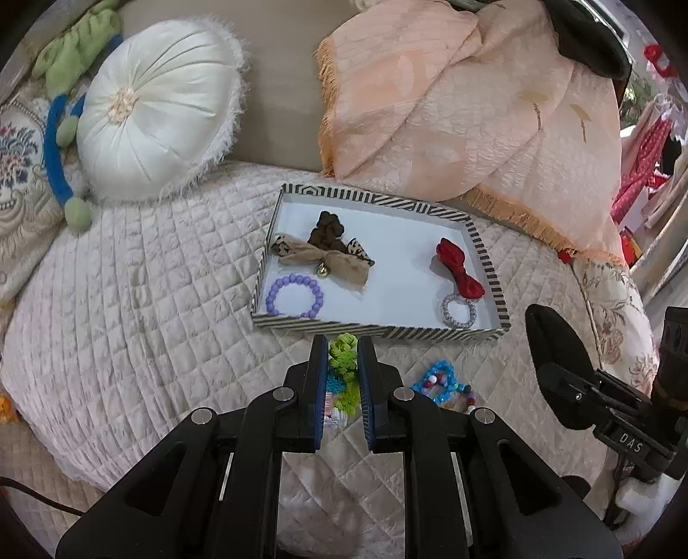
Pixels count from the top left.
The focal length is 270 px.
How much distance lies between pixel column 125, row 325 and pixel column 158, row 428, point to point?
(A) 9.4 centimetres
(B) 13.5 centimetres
B
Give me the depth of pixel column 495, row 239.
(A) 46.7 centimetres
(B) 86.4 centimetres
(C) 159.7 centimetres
A
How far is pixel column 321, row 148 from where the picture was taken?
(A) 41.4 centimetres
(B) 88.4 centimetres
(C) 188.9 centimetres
A
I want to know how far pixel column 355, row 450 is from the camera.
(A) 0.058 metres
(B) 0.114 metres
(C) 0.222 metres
C
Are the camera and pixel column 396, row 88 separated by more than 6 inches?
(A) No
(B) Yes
B
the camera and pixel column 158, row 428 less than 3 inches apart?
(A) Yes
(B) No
B
